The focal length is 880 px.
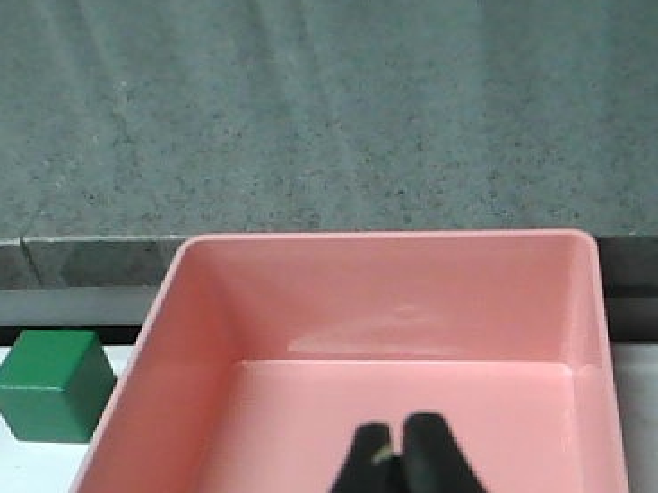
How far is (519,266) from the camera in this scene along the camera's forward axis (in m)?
0.501

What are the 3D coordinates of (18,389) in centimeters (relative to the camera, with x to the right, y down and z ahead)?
(-17.8, 8.3, 52.7)

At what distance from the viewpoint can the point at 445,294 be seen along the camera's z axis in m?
0.522

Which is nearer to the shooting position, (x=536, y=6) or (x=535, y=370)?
(x=535, y=370)

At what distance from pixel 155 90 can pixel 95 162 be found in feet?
0.344

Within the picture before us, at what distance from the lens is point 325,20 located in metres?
0.778

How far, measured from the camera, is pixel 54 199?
0.589 metres

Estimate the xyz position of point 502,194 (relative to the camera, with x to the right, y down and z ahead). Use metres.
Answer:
(0.108, -0.032, 0.540)

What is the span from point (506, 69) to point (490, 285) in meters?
0.227

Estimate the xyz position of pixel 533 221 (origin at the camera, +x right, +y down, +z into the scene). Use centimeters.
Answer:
(12.1, -1.5, 51.6)

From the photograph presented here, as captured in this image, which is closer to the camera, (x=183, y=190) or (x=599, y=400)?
(x=599, y=400)

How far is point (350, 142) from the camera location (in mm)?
610

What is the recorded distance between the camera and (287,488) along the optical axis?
1.634 feet

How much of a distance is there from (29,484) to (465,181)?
31.6cm

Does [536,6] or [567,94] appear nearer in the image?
[567,94]

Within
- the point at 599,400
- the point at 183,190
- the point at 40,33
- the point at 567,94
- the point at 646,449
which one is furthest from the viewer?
the point at 40,33

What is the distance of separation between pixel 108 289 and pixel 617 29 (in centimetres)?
44.1

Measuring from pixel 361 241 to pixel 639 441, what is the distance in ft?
0.642

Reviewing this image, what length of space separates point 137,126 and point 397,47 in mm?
219

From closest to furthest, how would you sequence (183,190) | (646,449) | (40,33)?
(646,449), (183,190), (40,33)

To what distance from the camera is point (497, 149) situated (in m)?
0.581

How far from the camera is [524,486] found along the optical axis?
0.478 metres

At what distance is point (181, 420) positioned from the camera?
499 mm
